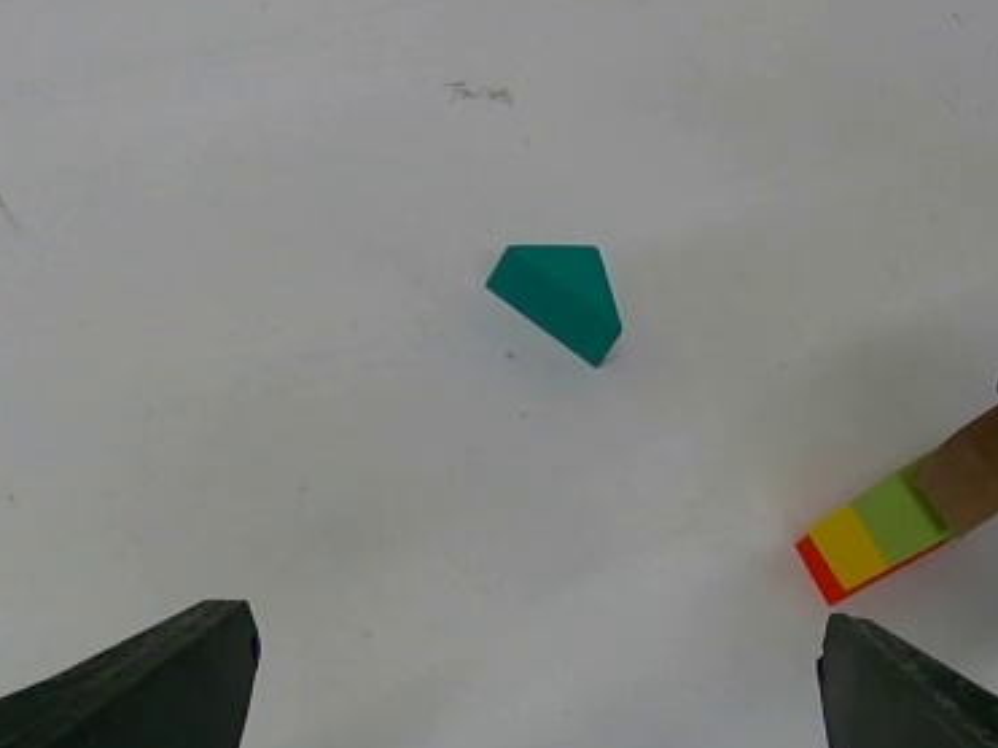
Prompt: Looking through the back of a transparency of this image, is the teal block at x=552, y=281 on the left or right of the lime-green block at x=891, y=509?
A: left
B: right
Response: B

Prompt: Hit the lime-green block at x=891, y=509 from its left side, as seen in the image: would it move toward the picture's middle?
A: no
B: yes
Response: A

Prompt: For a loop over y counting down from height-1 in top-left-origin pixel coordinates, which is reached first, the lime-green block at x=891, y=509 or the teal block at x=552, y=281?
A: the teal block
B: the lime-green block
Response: B

